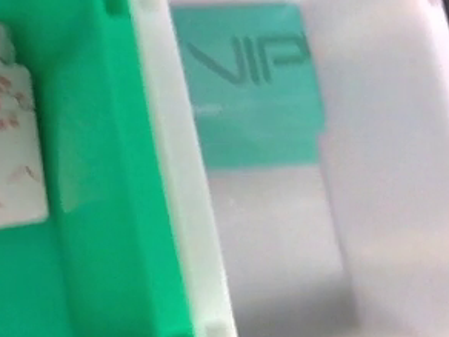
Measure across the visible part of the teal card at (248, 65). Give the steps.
Actual size ~ 6.7 cm
Edges: (235, 5), (270, 166)
Apparent size = sqrt((270 - 235)**2 + (166 - 5)**2) = 165 px
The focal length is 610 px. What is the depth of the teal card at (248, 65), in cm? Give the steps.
Distance from the camera = focal length * actual size / apparent size = 610 * 6.7 / 165 = 24.8 cm
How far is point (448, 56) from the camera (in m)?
0.22
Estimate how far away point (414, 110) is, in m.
0.22
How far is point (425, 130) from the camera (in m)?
0.22
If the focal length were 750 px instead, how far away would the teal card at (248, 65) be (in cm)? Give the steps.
Distance from the camera = focal length * actual size / apparent size = 750 * 6.7 / 165 = 30.5 cm
